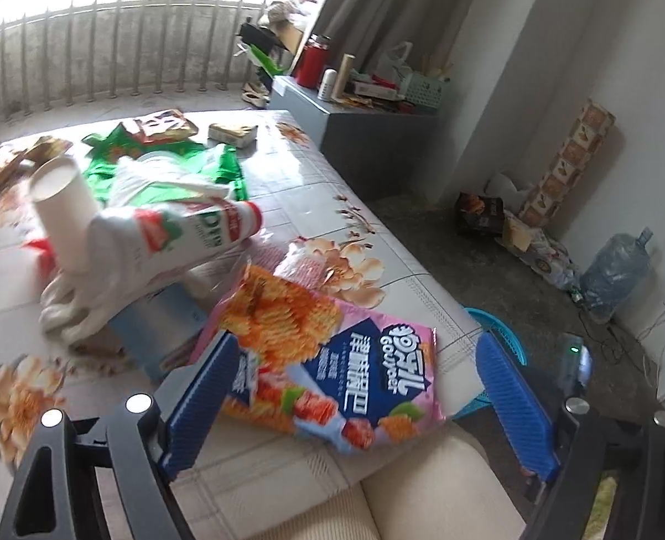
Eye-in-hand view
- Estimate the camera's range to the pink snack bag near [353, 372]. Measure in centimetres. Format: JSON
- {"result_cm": 28.1}
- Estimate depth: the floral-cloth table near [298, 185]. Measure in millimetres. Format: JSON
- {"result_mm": 479}
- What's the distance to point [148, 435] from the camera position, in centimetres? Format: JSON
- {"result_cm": 7.0}
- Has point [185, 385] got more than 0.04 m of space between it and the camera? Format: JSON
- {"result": true}
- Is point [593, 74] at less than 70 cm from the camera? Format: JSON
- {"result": false}
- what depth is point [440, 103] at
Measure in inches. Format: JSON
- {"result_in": 50.8}
